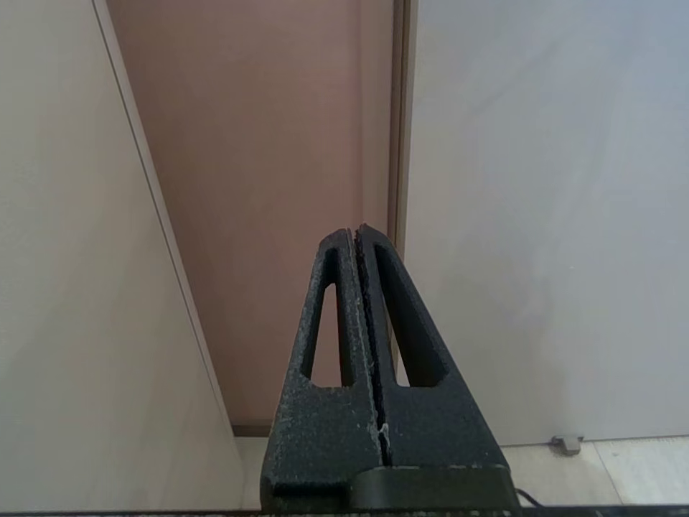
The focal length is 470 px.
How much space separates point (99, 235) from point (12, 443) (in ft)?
0.54

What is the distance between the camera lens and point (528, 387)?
77.7 cm

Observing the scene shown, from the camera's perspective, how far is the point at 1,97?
26.7 centimetres

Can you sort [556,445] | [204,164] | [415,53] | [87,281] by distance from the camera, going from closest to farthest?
[87,281]
[415,53]
[204,164]
[556,445]

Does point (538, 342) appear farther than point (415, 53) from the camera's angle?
Yes

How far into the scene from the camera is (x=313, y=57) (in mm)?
532

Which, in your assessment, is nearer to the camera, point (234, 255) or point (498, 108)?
point (498, 108)

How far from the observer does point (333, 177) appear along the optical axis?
2.024 feet

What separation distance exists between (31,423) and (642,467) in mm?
926

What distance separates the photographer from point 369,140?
1.885ft

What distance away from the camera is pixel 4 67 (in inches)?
10.67

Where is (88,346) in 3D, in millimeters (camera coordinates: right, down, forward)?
(-195, 67, 341)

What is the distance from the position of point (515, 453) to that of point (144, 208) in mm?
768

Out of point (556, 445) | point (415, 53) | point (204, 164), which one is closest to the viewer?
point (415, 53)

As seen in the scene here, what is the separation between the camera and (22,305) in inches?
10.88

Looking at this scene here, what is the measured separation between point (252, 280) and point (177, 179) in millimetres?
190

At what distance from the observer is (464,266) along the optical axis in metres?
0.63

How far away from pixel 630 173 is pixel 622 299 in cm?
20.0

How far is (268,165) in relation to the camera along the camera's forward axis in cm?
60.5

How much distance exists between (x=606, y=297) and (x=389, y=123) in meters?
0.39

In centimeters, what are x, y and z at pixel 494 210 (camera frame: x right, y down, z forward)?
(18.0, -5.8, 58.0)

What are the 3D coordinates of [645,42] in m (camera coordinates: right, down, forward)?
(0.295, -0.212, 0.480)

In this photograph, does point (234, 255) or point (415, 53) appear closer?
point (415, 53)
